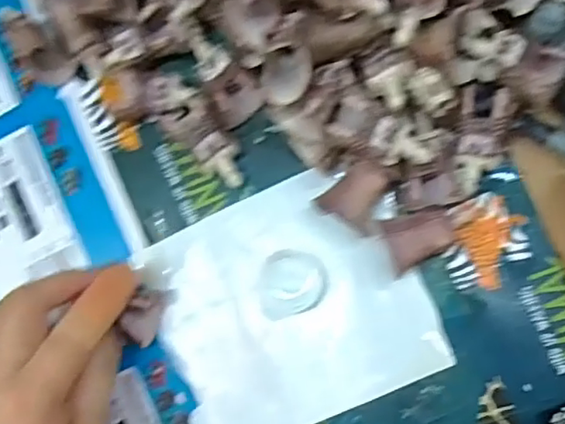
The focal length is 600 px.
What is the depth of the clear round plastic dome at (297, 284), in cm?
30.7
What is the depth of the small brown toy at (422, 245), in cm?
29.2
